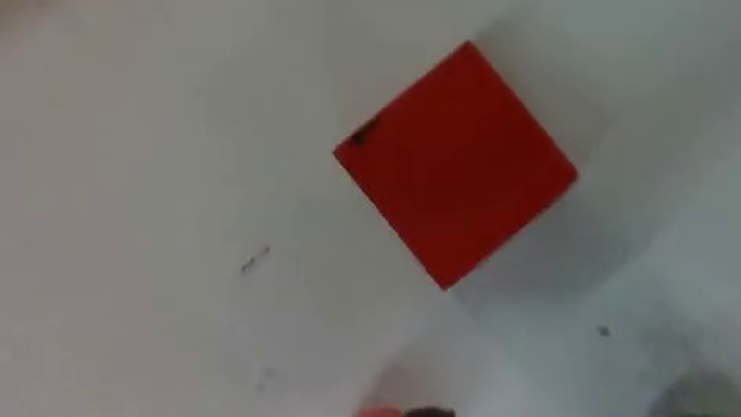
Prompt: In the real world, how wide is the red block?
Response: 48 mm.

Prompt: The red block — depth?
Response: 254 mm.

